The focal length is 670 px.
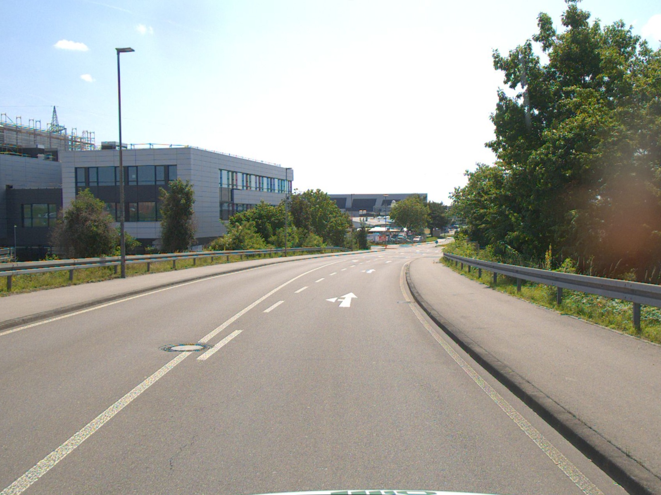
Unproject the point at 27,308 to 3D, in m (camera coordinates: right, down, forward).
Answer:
(-6.23, 1.21, 13.92)

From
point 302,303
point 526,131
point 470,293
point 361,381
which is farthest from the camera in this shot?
point 526,131

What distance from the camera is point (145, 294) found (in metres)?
18.6

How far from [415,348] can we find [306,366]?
7.14ft

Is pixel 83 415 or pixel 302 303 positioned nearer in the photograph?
pixel 83 415

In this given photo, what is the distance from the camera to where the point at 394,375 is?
7796mm

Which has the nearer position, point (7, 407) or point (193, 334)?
point (7, 407)

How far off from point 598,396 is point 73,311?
1125cm

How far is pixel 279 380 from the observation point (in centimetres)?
747

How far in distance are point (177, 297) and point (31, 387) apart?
10880mm

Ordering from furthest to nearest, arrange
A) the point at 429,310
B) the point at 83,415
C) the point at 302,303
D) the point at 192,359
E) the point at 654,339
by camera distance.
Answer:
the point at 302,303 > the point at 429,310 > the point at 654,339 > the point at 192,359 > the point at 83,415

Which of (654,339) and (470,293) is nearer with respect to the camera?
(654,339)

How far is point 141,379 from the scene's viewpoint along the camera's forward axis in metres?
7.38

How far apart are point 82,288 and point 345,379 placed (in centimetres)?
1388

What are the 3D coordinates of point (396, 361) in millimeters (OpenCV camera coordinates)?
(855, 1413, 8644)

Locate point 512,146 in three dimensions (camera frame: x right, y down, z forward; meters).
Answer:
(7.03, -3.73, 25.63)

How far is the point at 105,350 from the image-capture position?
9.28 meters

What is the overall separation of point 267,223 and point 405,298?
168ft

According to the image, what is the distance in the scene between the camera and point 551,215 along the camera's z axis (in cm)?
2728

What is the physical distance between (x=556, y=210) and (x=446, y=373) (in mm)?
18867

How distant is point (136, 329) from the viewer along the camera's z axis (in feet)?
37.6

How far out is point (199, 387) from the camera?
276 inches

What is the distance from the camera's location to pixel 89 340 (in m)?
10.2
